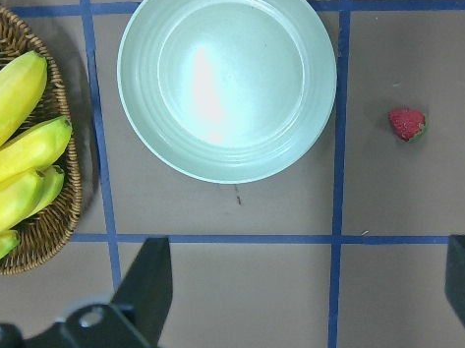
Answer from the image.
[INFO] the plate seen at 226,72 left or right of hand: left
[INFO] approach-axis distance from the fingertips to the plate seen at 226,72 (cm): 29
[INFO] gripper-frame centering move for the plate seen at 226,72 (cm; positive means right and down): -6, -4
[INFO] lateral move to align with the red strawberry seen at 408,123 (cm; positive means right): +10
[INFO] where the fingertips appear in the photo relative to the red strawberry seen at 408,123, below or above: below
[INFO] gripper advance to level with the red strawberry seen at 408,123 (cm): 27
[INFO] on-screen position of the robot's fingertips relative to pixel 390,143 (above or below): below
